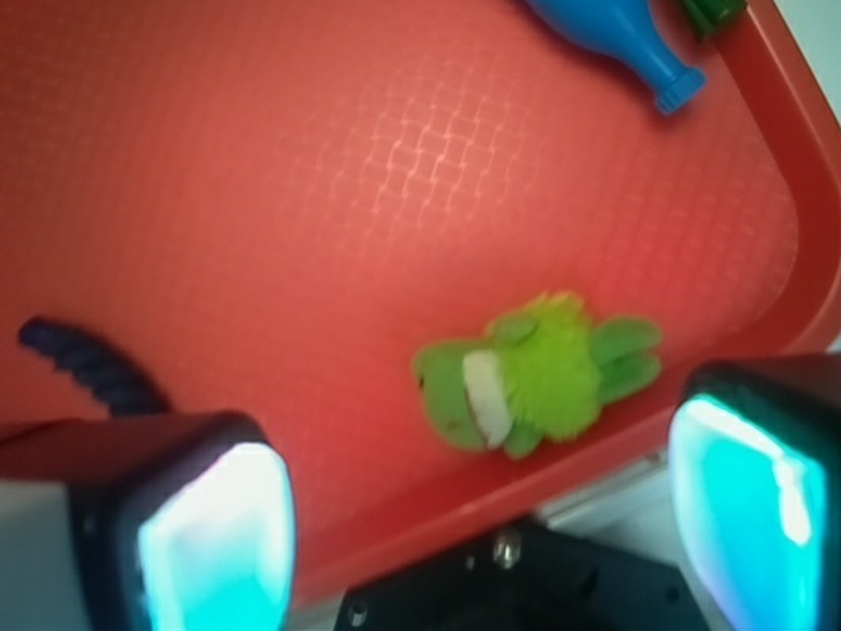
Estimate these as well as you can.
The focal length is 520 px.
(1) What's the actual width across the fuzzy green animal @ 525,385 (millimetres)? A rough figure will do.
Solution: Close to 44 mm.
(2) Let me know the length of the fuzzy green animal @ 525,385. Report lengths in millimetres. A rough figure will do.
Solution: Roughly 74 mm.
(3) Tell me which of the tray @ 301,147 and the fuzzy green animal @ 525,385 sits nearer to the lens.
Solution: The fuzzy green animal is nearer.
